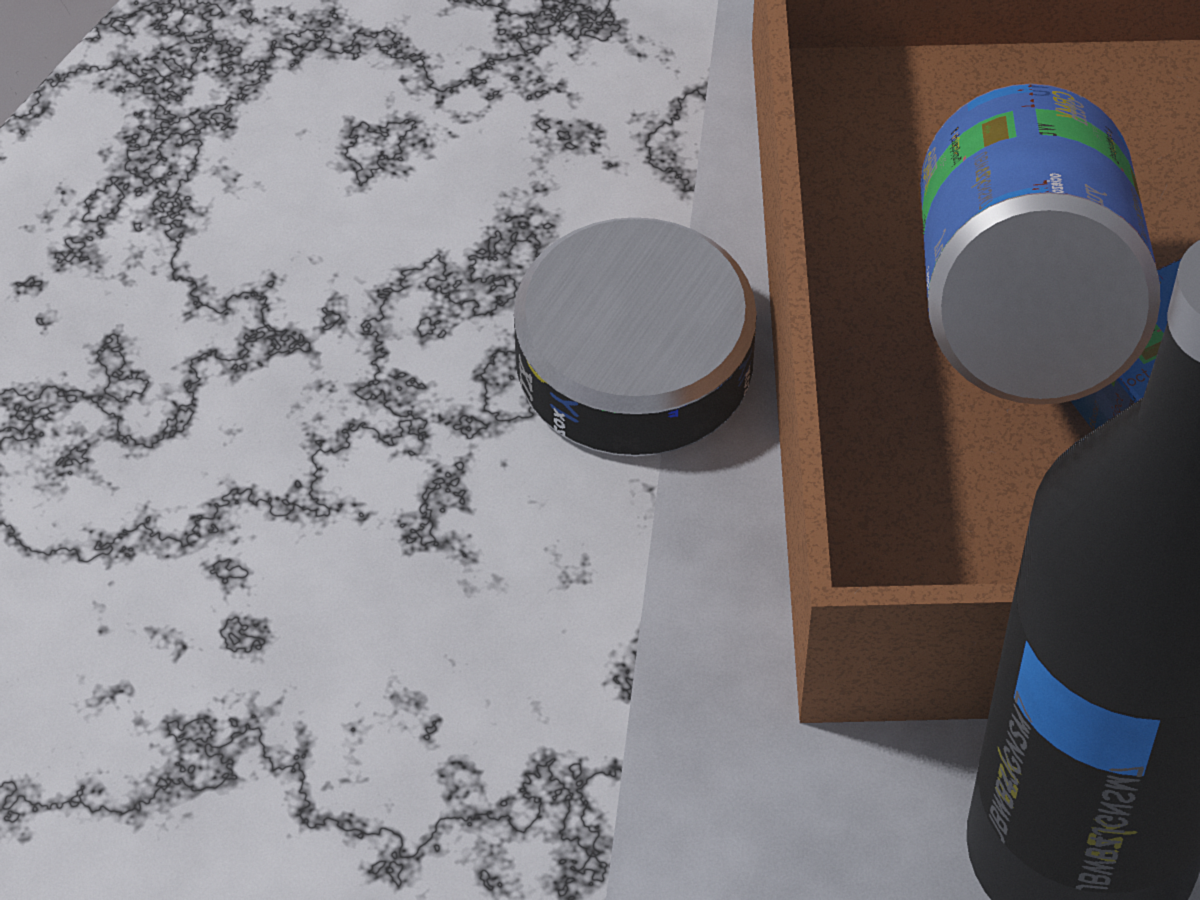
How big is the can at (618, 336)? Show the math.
True size: about 8.3 cm
Edges: (515, 336), (754, 336)
Apparent size = 754 - 515 = 239 px
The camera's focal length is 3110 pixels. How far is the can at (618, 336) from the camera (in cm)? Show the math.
Distance from the camera = focal length * true size / apparent size = 3110 * 8.3 / 239 = 108.0 cm
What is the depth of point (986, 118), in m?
1.053
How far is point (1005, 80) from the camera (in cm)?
118.4
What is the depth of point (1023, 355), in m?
1.002
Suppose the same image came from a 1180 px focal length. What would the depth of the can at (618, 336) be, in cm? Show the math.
Distance from the camera = focal length * true size / apparent size = 1180 * 8.3 / 239 = 41.0 cm
